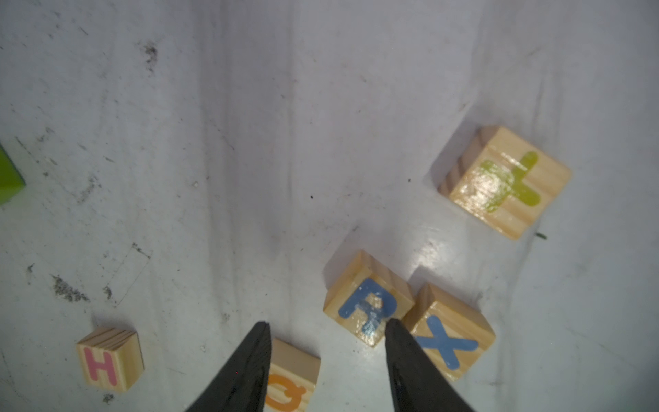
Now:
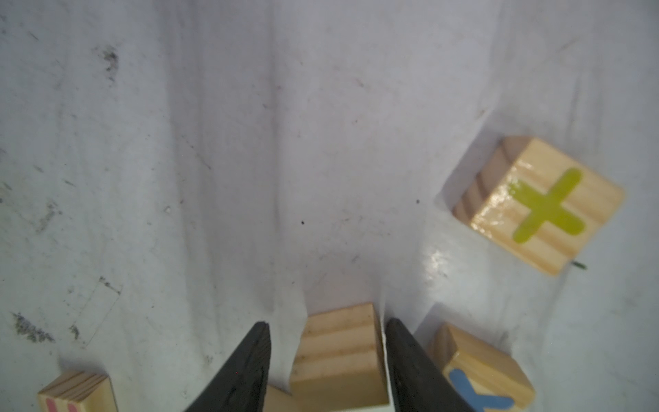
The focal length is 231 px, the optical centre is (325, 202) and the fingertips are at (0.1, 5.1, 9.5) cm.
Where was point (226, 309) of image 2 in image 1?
[243, 272]
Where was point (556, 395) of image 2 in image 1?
[518, 346]
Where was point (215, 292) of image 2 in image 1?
[234, 257]
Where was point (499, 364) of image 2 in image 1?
[469, 314]
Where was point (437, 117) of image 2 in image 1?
[427, 109]
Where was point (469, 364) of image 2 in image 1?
[443, 311]
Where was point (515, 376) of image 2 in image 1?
[480, 323]
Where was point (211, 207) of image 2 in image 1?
[233, 183]
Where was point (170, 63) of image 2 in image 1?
[202, 57]
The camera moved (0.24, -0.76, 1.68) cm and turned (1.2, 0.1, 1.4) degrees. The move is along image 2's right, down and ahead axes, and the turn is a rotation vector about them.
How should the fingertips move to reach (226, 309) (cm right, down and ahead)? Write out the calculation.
Match in image 1: (243, 272)
Lens distortion: small
With the camera's turn undone = (243, 272) rotated by (-1.2, -0.1, -1.4) degrees = (244, 279)
Shift in y = 279 - 309 = -30 px
Pixels from centre = 279 - 202 = 77 px
Depth = (focal length * move down - pixels from centre * move ahead) / shift = (231 * (-0.76) - 77 * 1.68) / (-30) = (-175.56 - 129.36) / (-30) = -304.92 / (-30) = 10.2 cm
Right of the camera ≈ -4.4 cm
Down from the camera ≈ 4.4 cm
Offset = (right, down, depth) - fingertips = (-4.4, 4.4, 10.2) - (0.1, 5.1, 9.5) = (-4.5, -0.7, 0.7) cm
Between the fingers? maybe
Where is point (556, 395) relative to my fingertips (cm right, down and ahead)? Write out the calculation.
Match in image 1: (518, 346)
Lens distortion: small
With the camera's turn undone = (518, 346) rotated by (-1.2, -0.1, -1.4) degrees = (523, 348)
Shift in y = 348 - 395 = -47 px
Pixels from centre = 348 - 202 = 146 px
Depth = (focal length * move down - pixels from centre * move ahead) / shift = (231 * (-0.76) - 146 * 1.68) / (-47) = (-175.56 - 245.28) / (-47) = -420.84 / (-47) = 9.0 cm
Right of the camera ≈ 9.0 cm
Down from the camera ≈ 7.0 cm
Offset = (right, down, depth) - fingertips = (9.0, 7.0, 9.0) - (0.1, 5.1, 9.5) = (8.9, 1.9, -0.5) cm
Between the fingers? no
